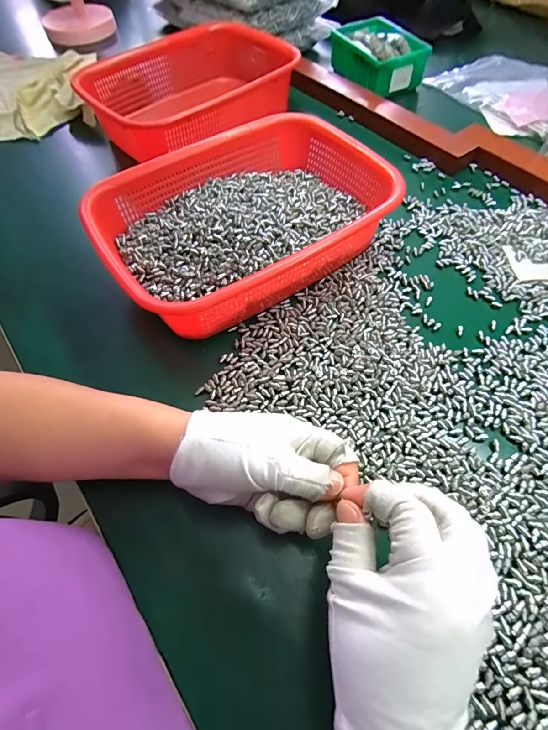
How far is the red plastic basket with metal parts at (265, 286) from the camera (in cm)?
38.4
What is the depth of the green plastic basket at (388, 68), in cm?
60.1
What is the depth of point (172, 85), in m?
0.51
